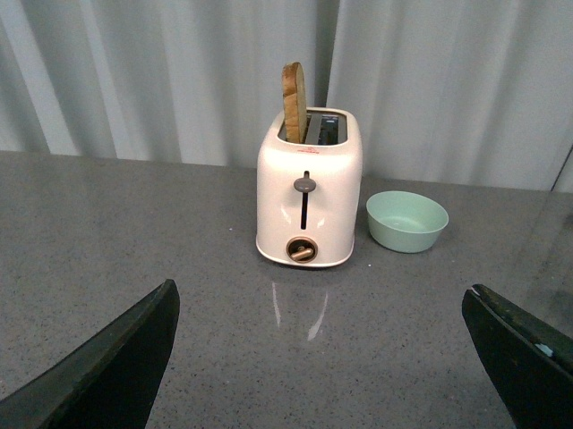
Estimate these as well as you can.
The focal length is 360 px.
Follow the gripper's pointing line: does it get within 0.5 inches of the bread slice at pixel (295,104)? no
If the end effector travels 8.4 inches straight along where it's pointed, does it stop short of the bread slice at pixel (295,104)? yes
